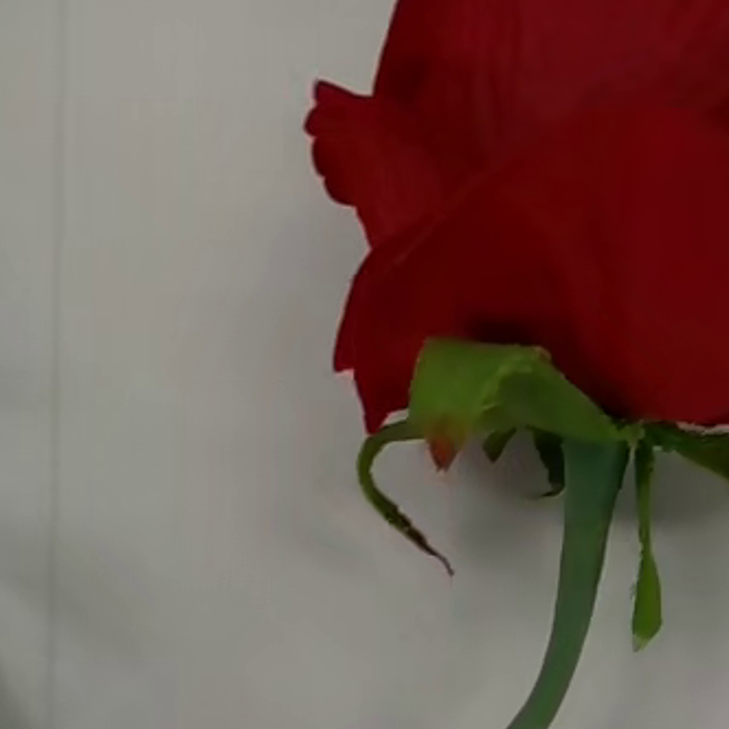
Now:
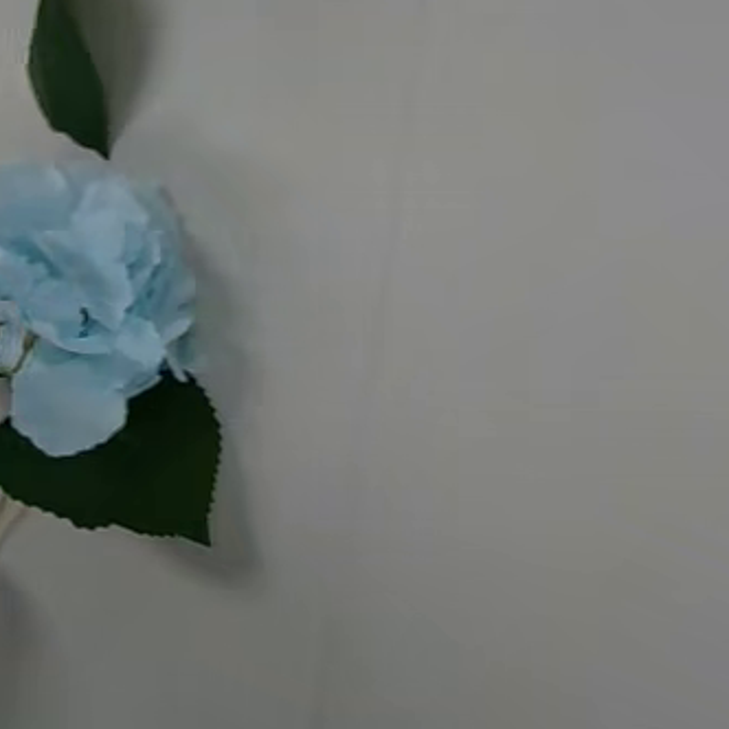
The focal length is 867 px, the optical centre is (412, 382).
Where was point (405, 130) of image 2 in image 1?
[53, 55]
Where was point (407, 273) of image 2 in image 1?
[89, 301]
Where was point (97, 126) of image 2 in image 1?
out of view
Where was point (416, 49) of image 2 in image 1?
out of view
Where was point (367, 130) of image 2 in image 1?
out of view
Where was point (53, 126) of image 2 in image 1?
out of view
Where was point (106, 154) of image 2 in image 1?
out of view
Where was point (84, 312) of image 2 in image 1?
out of view
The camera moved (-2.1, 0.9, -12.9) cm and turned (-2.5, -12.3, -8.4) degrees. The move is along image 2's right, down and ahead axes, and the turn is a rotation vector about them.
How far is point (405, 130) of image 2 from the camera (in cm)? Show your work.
Match in image 1: (53, 55)
Lens distortion: small
Without the rotation = (53, 55) rotated by (2.5, 12.3, 8.4) degrees = (302, -3)
Parallax in y = -3 - 130 = -133 px
Pixels from centre = -3 - 382 = -385 px
Depth = (focal length · move down - pixels from centre · move ahead) / parallax = (867 · 0.9 - (-385) · (-12.9)) / (-133) = (780.3 - 4966.5) / (-133) = -4186.2 / (-133) = 31.5 cm
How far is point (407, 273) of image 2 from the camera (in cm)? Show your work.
Match in image 1: (89, 301)
Lens distortion: small
Without the rotation = (89, 301) rotated by (2.5, 12.3, 8.4) degrees = (303, 237)
Parallax in x = 303 - 407 = -104 px
Pixels from centre = 303 - 412 = -109 px
Depth = (focal length · move right - pixels from centre · move ahead) / parallax = (867 · (-2.1) - (-109) · (-12.9)) / (-104) = (-1820.7 - 1406.1) / (-104) = -3226.8 / (-104) = 31.0 cm
